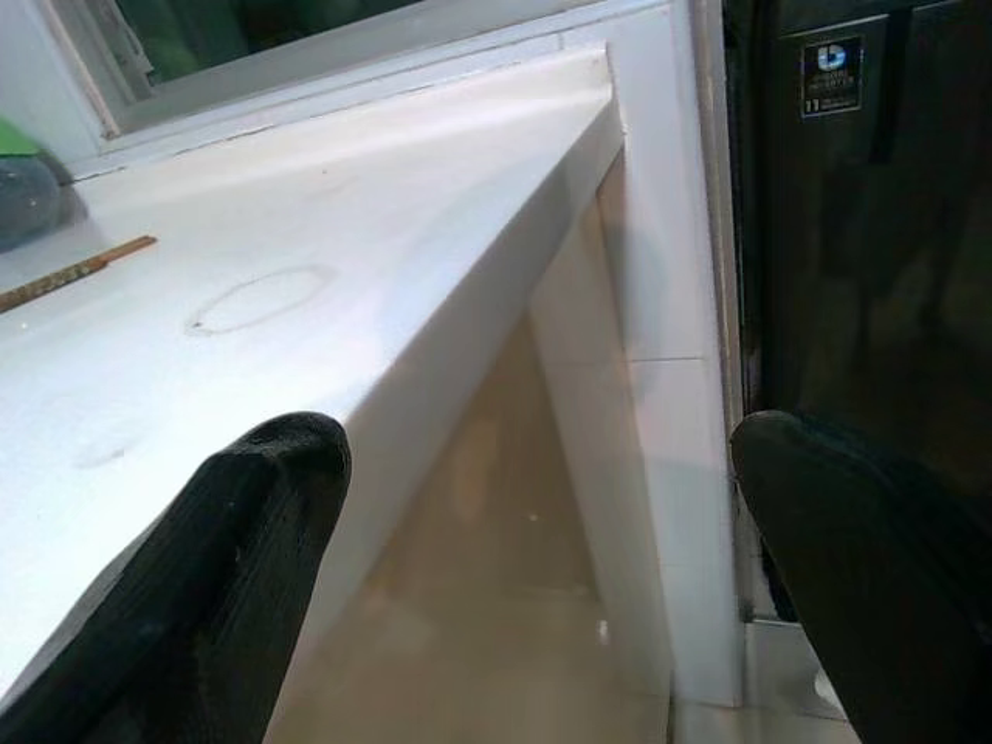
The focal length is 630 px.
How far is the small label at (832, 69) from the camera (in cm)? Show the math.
Real size ≈ 5.8 cm
Endpoints: (832, 41), (832, 112)
Size in pixels = 112 - 41 = 71 px
Depth = focal length · real size / size in pixels = 630 · 5.8 / 71 = 51.5 cm
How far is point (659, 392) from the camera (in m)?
0.589
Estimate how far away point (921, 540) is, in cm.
6.4
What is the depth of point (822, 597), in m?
0.082
